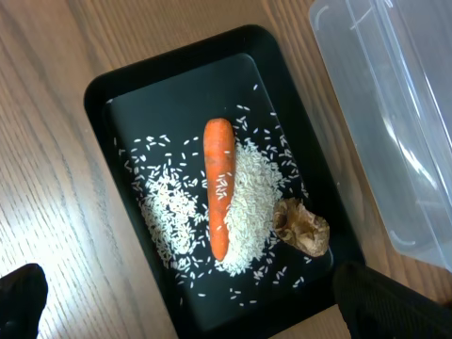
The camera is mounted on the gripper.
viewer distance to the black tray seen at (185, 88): 12 in
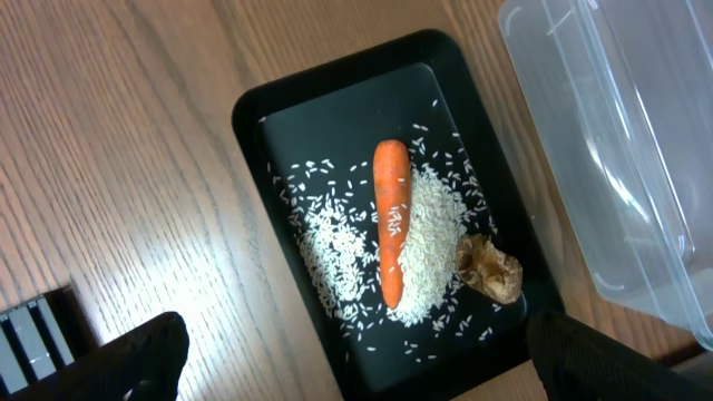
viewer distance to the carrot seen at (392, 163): 11 in
